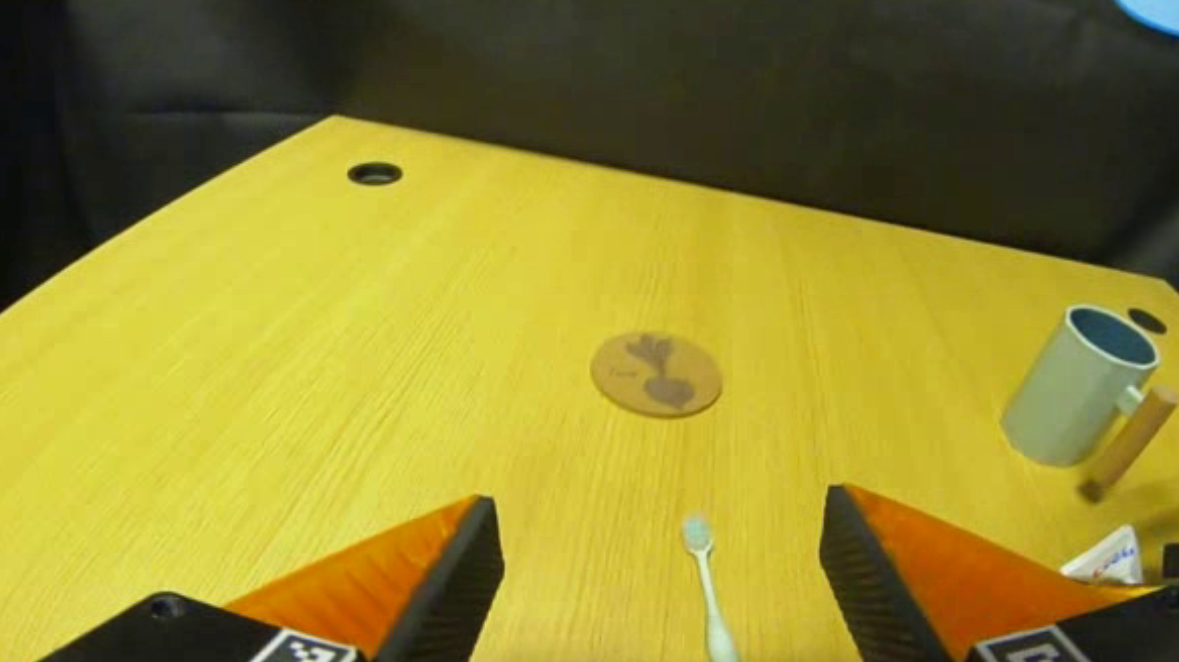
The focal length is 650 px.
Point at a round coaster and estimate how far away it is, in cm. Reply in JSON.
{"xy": [655, 372], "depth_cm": 39.1}
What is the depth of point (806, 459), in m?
0.34
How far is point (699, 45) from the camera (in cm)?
61.3
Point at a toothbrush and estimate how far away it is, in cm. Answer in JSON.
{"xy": [699, 543], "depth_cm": 27.2}
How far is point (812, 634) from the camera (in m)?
0.23
